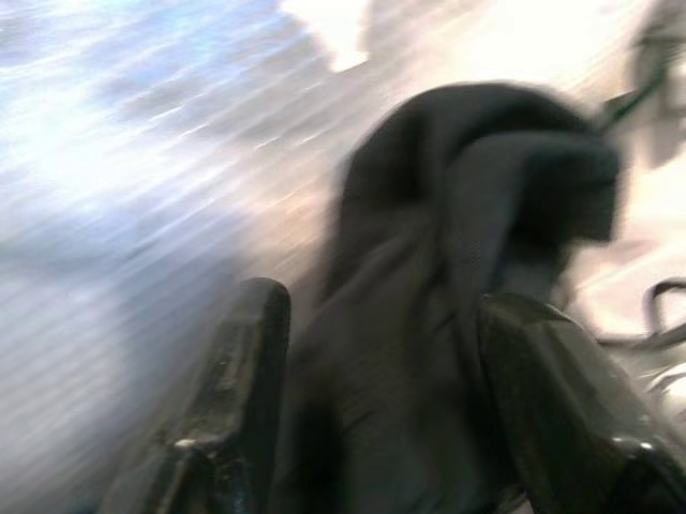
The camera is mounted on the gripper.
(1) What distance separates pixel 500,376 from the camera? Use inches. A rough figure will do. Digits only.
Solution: 3
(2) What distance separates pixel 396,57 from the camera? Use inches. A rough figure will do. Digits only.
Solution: 7
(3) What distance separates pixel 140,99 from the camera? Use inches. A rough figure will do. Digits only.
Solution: 5
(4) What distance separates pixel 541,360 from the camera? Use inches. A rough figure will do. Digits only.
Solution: 3
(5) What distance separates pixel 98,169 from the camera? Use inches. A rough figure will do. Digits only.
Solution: 5
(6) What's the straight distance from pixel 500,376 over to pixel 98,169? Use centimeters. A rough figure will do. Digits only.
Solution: 13
